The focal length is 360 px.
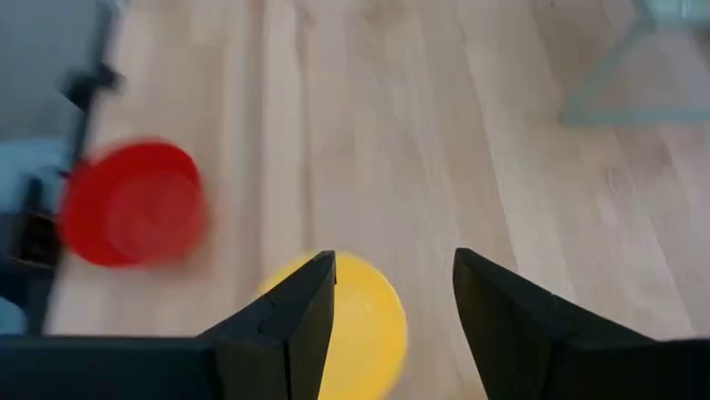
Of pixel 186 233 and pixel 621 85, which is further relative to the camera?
pixel 621 85

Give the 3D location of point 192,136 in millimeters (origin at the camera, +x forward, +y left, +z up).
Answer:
(376, 173, 69)

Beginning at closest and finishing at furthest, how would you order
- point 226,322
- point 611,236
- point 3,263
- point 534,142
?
point 226,322
point 3,263
point 611,236
point 534,142

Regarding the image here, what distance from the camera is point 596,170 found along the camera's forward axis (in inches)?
14.41

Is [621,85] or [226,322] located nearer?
[226,322]

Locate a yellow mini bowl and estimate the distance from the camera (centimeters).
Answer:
[346, 320], 30.8 centimeters

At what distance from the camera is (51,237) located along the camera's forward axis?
12.48 inches

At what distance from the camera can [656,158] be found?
1.218 feet

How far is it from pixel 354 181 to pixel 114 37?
341 mm

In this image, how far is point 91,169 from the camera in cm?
31.8

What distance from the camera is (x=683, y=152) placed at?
0.373 m

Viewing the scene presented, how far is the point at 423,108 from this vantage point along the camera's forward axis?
15.40 inches

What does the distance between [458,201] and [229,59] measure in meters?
0.302

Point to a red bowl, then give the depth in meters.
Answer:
(132, 205), 0.347 meters

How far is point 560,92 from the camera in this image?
40.0 centimetres

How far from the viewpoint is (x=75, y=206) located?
0.309 metres

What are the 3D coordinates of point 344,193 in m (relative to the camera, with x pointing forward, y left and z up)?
(0.355, 0.012, 0.008)

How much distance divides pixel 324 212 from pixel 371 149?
83 mm

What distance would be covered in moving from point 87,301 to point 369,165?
288 mm
